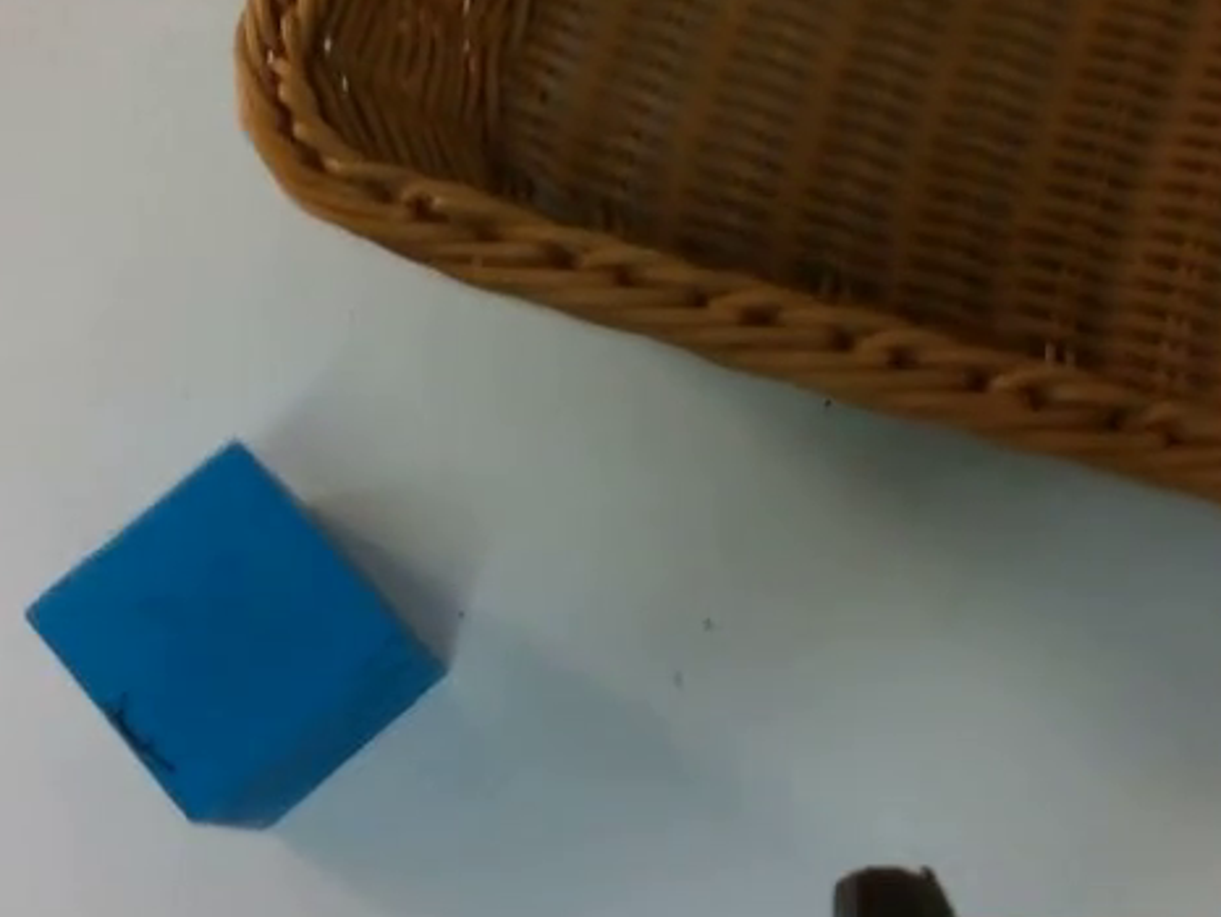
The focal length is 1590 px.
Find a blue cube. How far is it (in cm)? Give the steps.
Position in the image: (239, 653)
Endpoints: (131, 524), (335, 766)
Span in the image = √((335 − 131)² + (766 − 524)²) = 317 px
Physical span ≈ 6.1 cm
Distance from the camera = focal length × physical span ÷ span in the image = 1590 × 6.1 ÷ 317 = 30.6 cm
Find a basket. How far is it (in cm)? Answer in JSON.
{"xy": [1114, 174], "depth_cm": 33.7}
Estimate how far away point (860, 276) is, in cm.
33.4
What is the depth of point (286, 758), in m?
0.29
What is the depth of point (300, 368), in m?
0.34
